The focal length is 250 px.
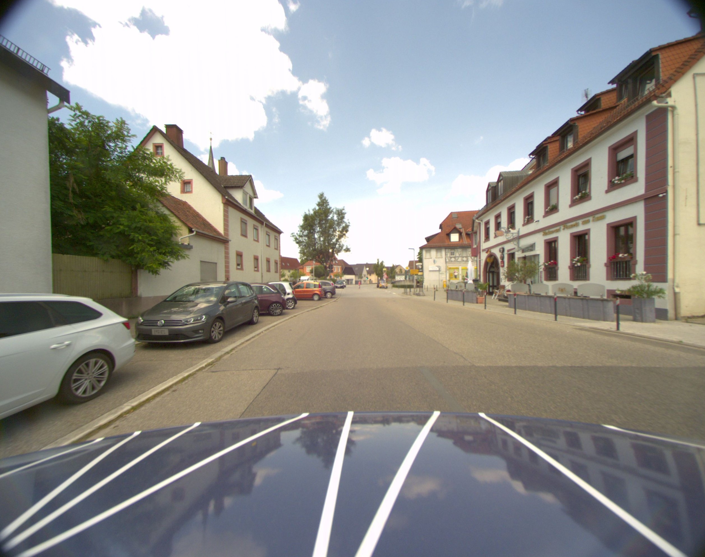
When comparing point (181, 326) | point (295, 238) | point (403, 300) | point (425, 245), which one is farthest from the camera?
point (425, 245)

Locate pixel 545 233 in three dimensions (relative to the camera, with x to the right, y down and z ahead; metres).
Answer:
(11.58, -2.69, 15.44)

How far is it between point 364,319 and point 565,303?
8.44m

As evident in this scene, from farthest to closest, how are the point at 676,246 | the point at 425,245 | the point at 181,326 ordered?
the point at 425,245, the point at 676,246, the point at 181,326

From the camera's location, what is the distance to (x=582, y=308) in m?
9.99

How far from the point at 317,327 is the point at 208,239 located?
10406 millimetres

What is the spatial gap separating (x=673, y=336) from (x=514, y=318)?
4.22 m

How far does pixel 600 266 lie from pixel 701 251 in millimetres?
2887

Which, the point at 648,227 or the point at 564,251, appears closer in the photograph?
the point at 648,227

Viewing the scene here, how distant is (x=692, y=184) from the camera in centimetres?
881

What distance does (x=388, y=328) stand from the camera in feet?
27.5

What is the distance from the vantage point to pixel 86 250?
9.14 m

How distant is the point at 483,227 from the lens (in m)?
25.0

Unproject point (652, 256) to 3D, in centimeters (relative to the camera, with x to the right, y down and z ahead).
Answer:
(1091, -80, 936)

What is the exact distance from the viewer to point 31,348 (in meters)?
2.77

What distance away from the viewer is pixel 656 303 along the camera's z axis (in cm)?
915

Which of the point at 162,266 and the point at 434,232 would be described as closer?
the point at 162,266

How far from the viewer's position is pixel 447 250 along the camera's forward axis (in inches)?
1793

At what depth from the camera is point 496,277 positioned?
24.7m

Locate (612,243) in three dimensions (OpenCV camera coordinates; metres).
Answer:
(11.13, -1.47, 11.01)

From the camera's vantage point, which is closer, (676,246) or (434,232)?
(676,246)

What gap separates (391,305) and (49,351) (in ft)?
46.4

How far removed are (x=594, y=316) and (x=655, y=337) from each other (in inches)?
109
